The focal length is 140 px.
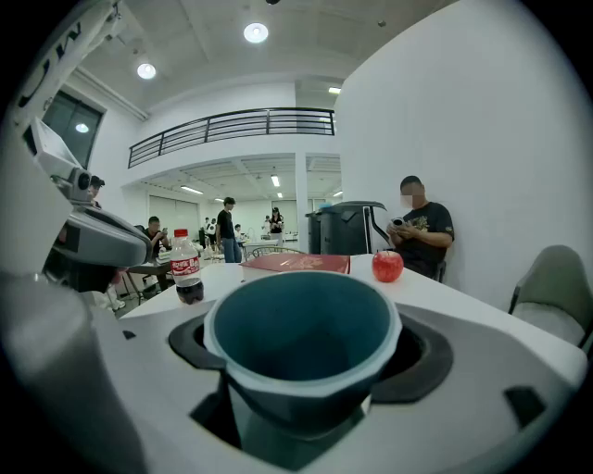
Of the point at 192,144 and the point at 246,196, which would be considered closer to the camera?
the point at 192,144

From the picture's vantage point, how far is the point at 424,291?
0.232 metres

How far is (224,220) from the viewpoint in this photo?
8.924 ft

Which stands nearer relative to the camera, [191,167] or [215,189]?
[191,167]

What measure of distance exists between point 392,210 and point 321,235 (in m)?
0.843

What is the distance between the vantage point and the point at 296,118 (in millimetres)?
2770

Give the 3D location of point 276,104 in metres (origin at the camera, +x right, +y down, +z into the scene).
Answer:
(-0.598, -3.255, 2.753)

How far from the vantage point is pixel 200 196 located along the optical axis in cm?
554.6

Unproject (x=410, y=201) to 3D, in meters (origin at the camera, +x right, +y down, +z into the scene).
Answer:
(0.849, -0.249, 0.911)

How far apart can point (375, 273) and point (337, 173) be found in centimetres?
461.0

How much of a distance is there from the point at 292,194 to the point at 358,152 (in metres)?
3.801

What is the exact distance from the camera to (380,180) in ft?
5.057

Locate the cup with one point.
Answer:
[301, 342]

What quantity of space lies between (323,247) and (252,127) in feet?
10.389

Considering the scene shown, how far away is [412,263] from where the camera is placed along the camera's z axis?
0.755 meters

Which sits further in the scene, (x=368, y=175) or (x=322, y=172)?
(x=322, y=172)

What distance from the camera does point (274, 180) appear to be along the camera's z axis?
166.09 inches

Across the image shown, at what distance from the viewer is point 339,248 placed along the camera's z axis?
1.283 m
